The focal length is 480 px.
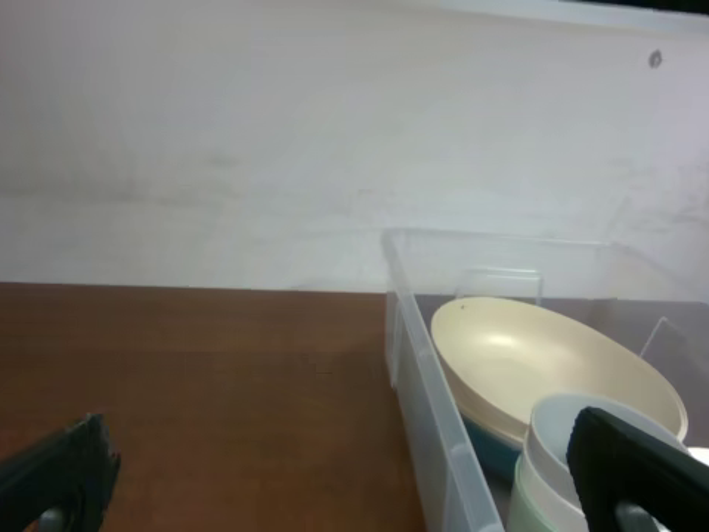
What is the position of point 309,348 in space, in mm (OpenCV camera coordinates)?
(-50, 90, 528)

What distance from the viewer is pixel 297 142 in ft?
1.922

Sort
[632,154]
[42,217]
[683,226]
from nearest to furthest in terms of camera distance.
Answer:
[42,217] → [632,154] → [683,226]

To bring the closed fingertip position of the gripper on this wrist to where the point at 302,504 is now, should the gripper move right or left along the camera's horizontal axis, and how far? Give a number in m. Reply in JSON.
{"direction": "left", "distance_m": 0.035}

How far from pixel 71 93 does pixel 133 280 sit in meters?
0.236

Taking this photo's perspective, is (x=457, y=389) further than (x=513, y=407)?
No

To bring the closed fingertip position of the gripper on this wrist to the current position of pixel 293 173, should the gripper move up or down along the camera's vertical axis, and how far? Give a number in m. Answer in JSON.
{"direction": "up", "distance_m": 0.149}

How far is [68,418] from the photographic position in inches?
15.51

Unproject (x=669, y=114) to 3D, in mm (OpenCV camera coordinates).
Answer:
(413, -198, 629)

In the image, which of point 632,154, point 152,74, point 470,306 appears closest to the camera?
point 470,306

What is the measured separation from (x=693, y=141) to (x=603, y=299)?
0.297 metres

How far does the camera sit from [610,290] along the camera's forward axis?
528 mm

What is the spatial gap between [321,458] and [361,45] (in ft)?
1.453

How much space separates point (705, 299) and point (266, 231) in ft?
1.556

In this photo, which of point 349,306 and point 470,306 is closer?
point 470,306

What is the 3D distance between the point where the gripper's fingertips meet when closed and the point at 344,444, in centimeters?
32.5

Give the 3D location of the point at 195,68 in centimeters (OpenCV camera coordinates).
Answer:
(-18.1, -22.4, 54.0)

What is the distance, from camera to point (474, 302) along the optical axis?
47.8cm

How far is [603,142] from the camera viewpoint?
2.078 feet

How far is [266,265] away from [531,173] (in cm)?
37.2

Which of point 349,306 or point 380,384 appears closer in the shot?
point 380,384

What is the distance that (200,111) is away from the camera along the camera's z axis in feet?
1.832

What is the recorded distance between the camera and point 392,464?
15.10 inches

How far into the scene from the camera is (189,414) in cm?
41.4

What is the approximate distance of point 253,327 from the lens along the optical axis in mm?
558

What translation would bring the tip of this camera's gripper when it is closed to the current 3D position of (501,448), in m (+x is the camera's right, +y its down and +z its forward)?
(0.107, 0.096, 0.246)

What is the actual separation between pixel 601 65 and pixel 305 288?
473 millimetres
